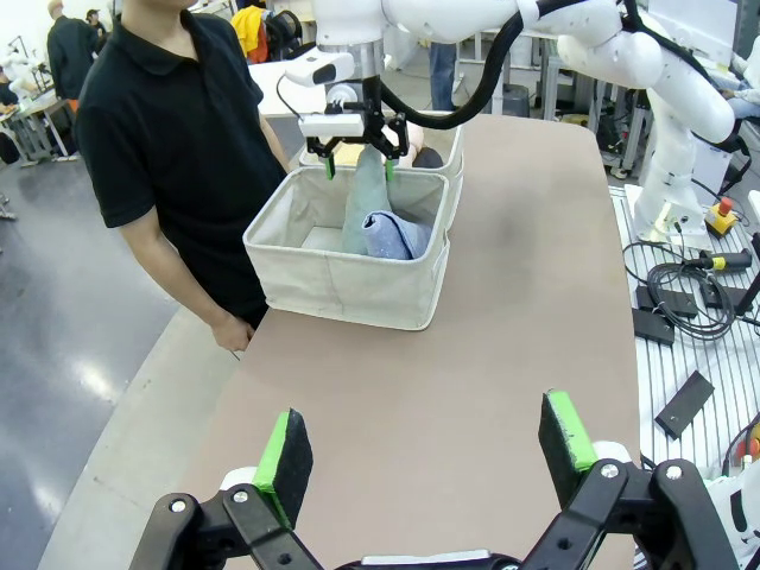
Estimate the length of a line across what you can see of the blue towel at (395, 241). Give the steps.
True size ~ 5.6 cm
Edges: (394, 258), (397, 216)
Size in the image = sqrt((397 - 394)**2 + (258 - 216)**2) = 42 px
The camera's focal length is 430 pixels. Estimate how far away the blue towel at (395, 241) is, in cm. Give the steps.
Depth = focal length * true size / size in the image = 430 * 5.6 / 42 = 57.3 cm
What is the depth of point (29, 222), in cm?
285.6
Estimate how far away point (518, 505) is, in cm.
45.5
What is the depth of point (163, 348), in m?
1.80
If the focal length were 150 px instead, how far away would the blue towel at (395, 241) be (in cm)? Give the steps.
Depth = focal length * true size / size in the image = 150 * 5.6 / 42 = 20.0 cm
